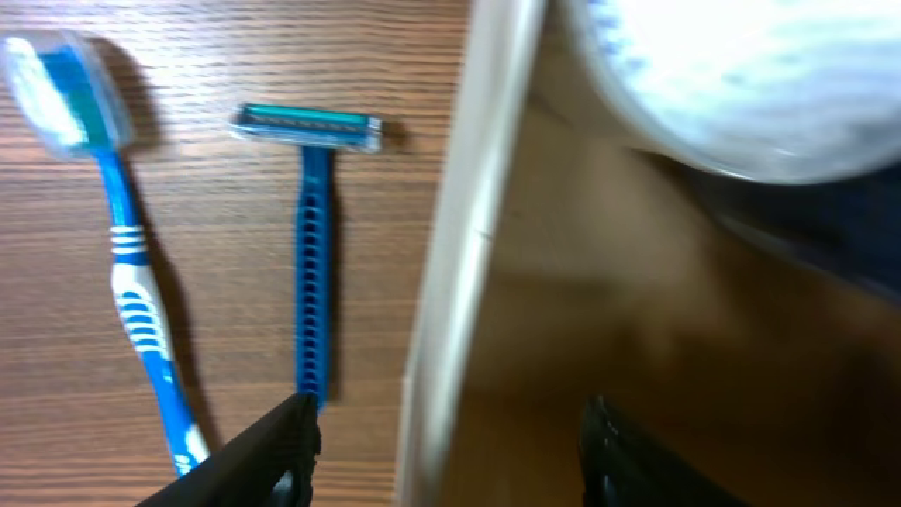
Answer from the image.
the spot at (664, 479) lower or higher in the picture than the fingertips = lower
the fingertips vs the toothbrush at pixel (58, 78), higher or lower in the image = lower
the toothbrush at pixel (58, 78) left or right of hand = left
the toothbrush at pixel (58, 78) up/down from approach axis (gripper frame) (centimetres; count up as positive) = 6.1
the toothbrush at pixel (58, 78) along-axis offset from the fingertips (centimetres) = 6.8
